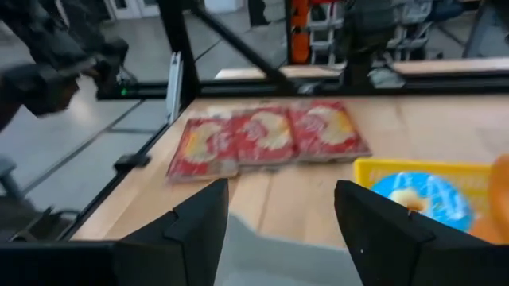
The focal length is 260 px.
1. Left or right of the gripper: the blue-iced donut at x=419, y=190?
Right.
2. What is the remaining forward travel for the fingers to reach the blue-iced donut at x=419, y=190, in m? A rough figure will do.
0.10m.
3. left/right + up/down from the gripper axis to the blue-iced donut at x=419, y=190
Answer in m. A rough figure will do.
Right by 0.14m, down by 0.06m.
